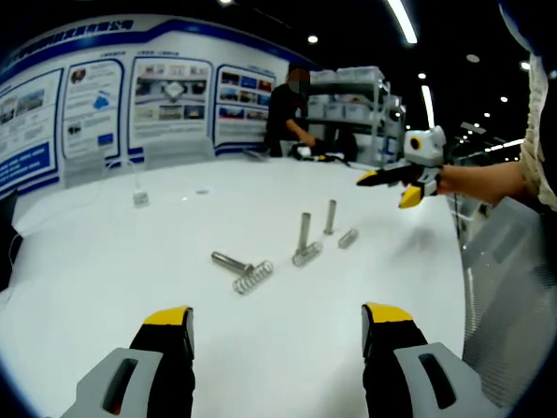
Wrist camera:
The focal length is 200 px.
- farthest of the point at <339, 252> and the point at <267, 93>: The point at <267, 93>.
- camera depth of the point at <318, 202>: 48.6 cm.
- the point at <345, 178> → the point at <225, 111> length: 184.6 cm.
